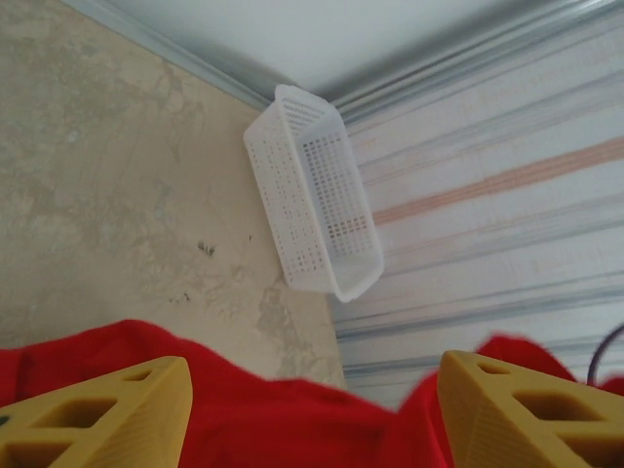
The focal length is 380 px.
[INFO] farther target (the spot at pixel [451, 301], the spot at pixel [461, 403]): the spot at pixel [451, 301]
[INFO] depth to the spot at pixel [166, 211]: 45.3 cm
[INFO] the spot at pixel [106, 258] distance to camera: 37.1 cm
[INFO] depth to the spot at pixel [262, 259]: 60.0 cm
